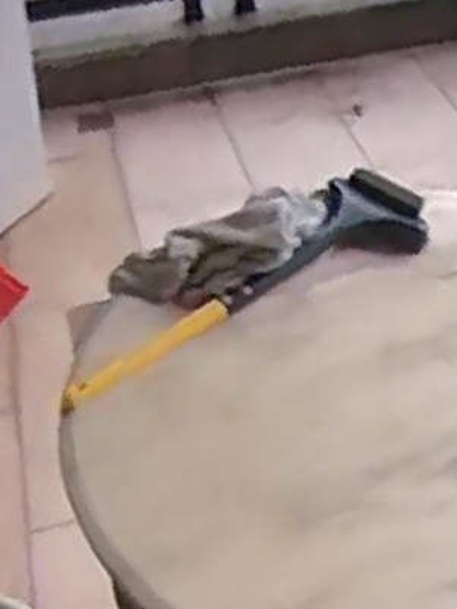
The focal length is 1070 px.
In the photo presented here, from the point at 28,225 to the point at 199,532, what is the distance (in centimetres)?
191.1

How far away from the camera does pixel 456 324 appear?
3.626ft

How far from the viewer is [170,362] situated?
3.601 ft

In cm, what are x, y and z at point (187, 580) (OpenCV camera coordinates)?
(-3.3, 22.4, 88.0)

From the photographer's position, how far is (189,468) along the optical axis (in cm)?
97.2

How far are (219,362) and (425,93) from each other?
6.507 feet

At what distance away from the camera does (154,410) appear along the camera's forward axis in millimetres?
1033

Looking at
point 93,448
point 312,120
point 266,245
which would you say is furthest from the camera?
point 312,120

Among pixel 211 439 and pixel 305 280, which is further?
pixel 305 280

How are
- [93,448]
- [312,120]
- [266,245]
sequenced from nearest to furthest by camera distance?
[93,448] < [266,245] < [312,120]

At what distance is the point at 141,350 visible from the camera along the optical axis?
1106 mm

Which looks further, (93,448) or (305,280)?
(305,280)

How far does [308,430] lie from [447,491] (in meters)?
0.140

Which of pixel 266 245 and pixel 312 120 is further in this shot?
pixel 312 120

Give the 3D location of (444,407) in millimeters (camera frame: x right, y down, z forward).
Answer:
(204, 97, 1017)

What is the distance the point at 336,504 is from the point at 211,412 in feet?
0.520

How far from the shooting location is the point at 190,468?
97.3 cm

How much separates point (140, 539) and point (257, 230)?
0.361m

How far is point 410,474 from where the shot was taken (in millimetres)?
953

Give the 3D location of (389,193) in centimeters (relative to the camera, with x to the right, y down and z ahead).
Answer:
(18.6, -12.8, 123.0)

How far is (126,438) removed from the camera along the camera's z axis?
100.5 cm

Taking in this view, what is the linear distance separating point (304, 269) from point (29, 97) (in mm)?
1562

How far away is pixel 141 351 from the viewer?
1.105 m
